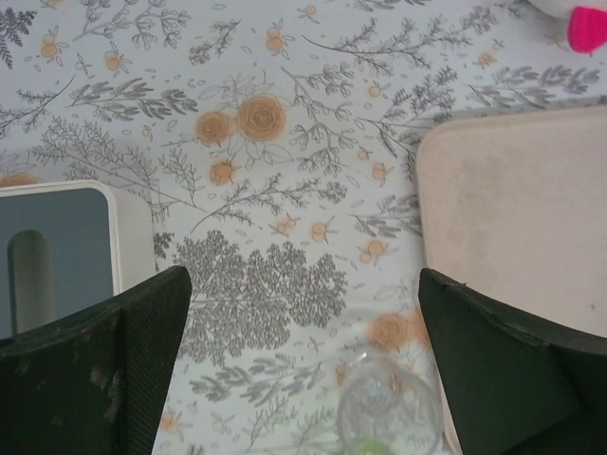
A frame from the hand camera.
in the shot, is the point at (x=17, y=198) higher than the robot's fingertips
Yes

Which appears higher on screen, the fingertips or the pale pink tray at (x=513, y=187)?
The pale pink tray at (x=513, y=187)

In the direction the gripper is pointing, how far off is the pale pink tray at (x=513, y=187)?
13.7cm

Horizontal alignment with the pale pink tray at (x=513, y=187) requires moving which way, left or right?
Right

